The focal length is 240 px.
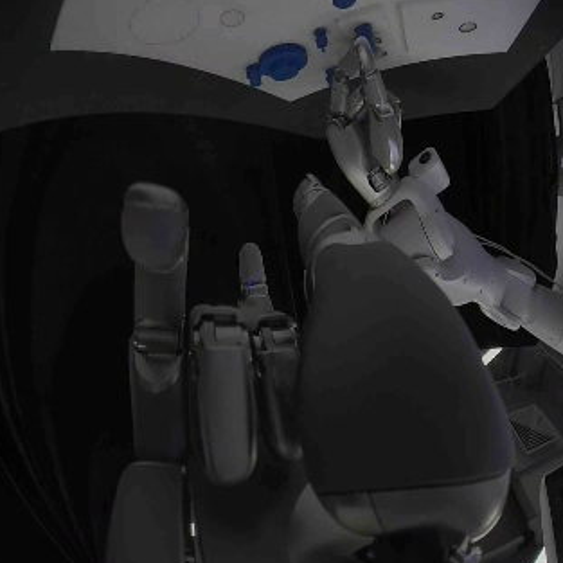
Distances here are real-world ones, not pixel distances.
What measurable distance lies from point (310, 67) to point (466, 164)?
4.141ft

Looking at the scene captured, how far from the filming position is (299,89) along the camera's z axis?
0.372 metres

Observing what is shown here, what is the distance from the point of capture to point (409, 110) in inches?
22.00

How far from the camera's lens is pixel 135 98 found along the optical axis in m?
0.263

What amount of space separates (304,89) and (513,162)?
139.0 centimetres

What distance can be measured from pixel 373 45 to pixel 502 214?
140.6 cm

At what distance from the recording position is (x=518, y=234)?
94.4 cm

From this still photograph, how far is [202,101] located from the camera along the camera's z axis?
344mm

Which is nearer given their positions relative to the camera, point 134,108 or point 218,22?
point 218,22

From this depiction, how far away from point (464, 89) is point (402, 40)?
0.303 metres

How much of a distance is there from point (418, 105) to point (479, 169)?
2.973 ft

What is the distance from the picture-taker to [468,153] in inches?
39.85

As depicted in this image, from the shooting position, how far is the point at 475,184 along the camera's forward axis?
103.2cm

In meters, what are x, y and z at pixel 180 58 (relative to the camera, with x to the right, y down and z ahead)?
(-0.119, -0.197, 0.215)

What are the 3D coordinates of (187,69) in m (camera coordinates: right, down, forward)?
(-0.121, -0.207, 0.244)

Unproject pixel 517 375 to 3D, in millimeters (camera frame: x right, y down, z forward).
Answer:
(2873, 949, 1965)

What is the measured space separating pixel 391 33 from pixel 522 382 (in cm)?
356.2

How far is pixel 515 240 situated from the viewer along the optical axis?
96.1 cm

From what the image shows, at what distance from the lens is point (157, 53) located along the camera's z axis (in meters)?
0.192
